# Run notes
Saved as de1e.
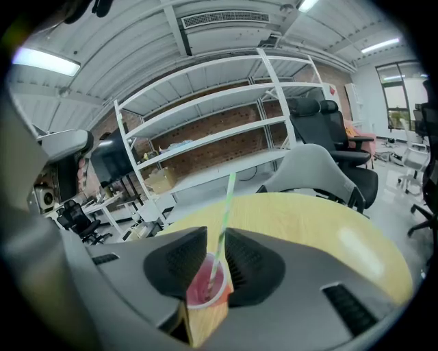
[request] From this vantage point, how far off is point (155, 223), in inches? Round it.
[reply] 49 in
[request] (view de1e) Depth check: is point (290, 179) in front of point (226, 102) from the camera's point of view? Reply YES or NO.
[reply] YES
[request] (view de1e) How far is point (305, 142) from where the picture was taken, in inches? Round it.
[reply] 23 in
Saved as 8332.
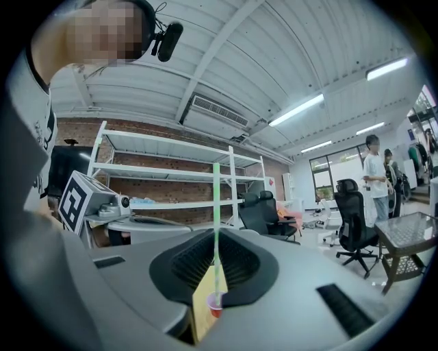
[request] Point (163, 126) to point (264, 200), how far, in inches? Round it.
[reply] 96 in
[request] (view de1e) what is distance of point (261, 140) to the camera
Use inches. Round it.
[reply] 64 in
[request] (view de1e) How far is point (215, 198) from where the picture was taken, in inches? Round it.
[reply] 56 in
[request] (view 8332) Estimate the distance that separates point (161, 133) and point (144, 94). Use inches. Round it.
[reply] 31 in
